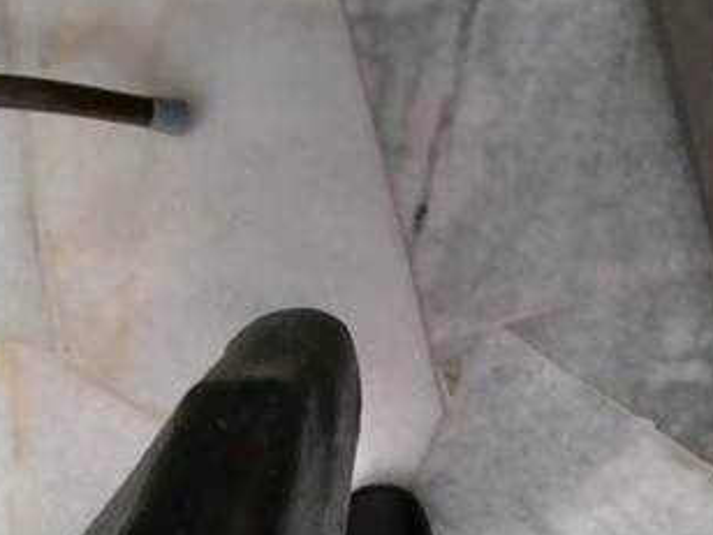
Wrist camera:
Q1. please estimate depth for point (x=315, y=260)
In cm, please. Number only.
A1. 68.1

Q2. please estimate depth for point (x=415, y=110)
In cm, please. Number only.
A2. 69.3

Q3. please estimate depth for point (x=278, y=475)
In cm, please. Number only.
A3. 6.7

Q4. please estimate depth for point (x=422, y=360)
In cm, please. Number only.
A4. 66.1

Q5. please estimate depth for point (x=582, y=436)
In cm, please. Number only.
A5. 64.0

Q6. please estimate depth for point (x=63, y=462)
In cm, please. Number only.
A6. 67.5

